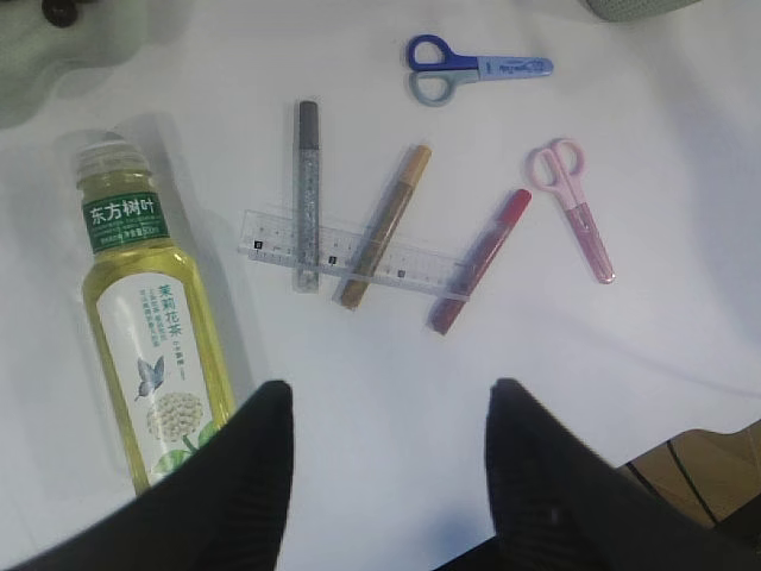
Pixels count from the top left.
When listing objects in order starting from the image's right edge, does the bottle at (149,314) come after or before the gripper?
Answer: after
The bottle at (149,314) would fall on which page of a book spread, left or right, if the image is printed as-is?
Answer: left
